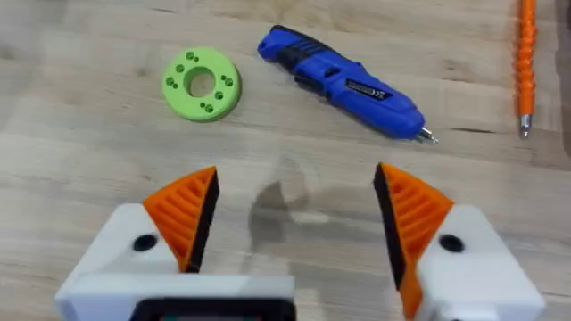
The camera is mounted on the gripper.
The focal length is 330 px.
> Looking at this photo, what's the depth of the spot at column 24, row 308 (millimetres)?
It's about 371mm away.
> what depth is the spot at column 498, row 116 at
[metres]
It's 0.387m away.
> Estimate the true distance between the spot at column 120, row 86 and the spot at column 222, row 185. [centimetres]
~17.8cm
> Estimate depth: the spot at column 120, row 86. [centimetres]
The spot at column 120, row 86 sits about 40.2cm away.
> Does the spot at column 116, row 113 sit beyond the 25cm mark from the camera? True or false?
true
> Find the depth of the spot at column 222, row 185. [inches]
It's roughly 15.1in from the lens.
